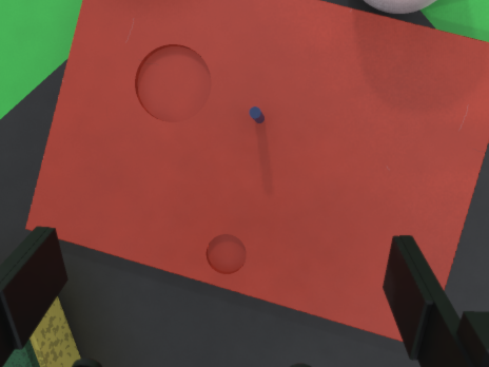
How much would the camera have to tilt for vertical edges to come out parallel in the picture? 82°
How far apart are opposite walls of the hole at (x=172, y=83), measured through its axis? 1.4 inches
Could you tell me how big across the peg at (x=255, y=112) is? 0.2 inches
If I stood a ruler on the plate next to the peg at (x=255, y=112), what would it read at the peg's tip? 1.1 inches
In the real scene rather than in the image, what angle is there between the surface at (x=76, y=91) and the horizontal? 0°
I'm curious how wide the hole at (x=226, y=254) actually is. 0.8 inches
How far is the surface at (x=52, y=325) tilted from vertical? 0°
